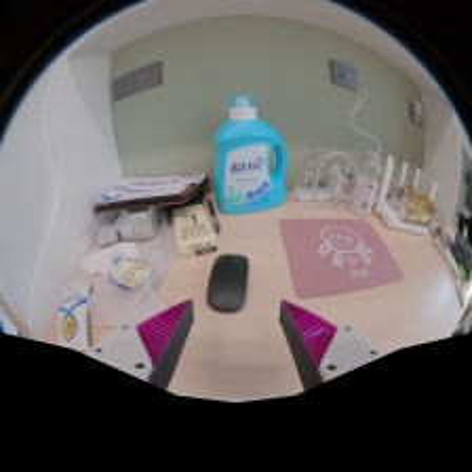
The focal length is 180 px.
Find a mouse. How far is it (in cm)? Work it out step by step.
Pixel: (228, 279)
Opposite edges: (208, 281), (246, 284)
Size in pixels = √((246 - 208)² + (284 - 281)²) = 38 px
Real size ≈ 5.6 cm
Distance from the camera = focal length · real size / size in pixels = 180 · 5.6 / 38 = 26.5 cm
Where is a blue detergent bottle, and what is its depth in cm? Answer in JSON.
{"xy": [245, 182], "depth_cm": 39.4}
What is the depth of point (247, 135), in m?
0.33
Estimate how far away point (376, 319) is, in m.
0.20
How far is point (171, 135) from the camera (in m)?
0.45
